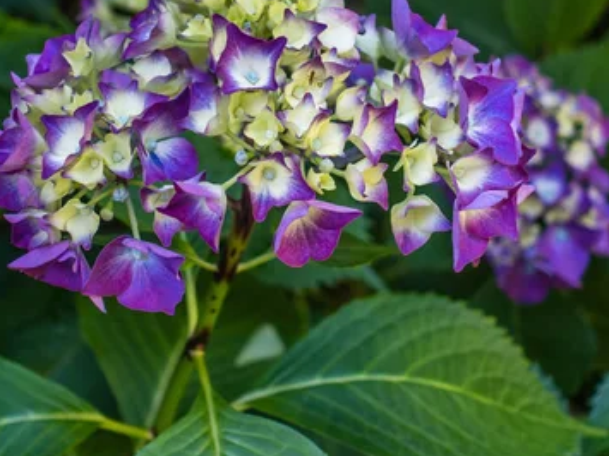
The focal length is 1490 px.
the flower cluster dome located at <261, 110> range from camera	38.1 centimetres.
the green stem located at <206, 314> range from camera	44.0 centimetres.
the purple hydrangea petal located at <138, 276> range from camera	38.2 centimetres.
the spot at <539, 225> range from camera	56.1 centimetres.
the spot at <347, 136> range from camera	38.8 centimetres.
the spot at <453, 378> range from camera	45.9 centimetres.
